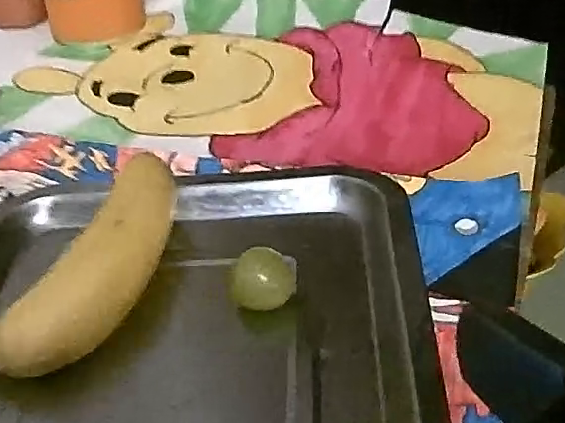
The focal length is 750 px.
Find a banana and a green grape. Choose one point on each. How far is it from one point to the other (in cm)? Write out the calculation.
Banana: at (90, 291), depth ≈ 28.4 cm
Green grape: at (261, 277), depth ≈ 29.6 cm
Offset in the image plane ≈ 6.8 cm
Depth offset = 29.6 − 28.4 = 1.2 cm
Distance = √(offset in the image plane² + depth offset²) = √(6.8² + 1.2²) = 6.9 cm
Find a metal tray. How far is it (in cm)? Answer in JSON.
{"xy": [315, 398], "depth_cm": 25.4}
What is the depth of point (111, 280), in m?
0.291
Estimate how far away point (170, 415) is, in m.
0.256
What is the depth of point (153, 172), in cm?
34.5
